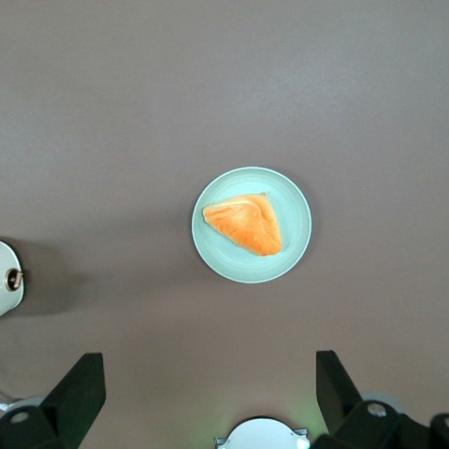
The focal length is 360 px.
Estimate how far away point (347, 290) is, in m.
0.654
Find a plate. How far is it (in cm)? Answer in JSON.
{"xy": [294, 225], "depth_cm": 61.8}
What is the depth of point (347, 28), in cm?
56.0
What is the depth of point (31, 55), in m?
0.572
